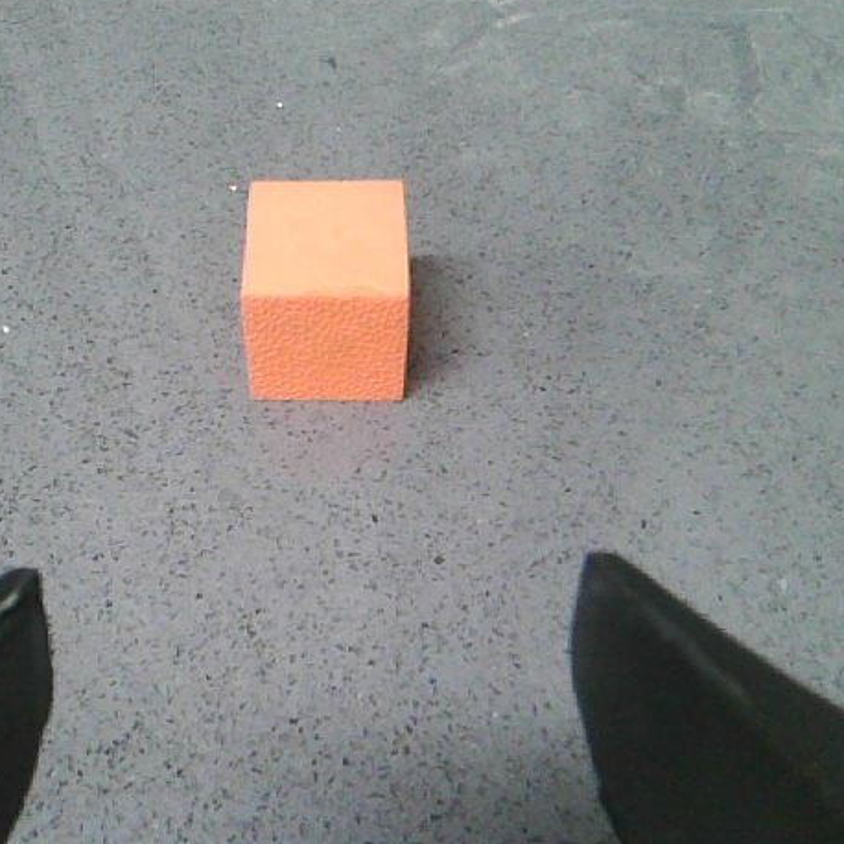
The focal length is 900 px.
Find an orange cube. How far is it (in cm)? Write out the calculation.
Location: (327, 282)
Endpoints: (325, 181), (325, 398)
Size in pixels = 398 - 181 = 217 px
True size ≈ 8.3 cm
Depth = focal length · true size / size in pixels = 900 · 8.3 / 217 = 34.4 cm
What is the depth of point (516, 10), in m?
0.529
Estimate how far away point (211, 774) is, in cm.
27.2
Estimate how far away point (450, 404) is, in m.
0.355
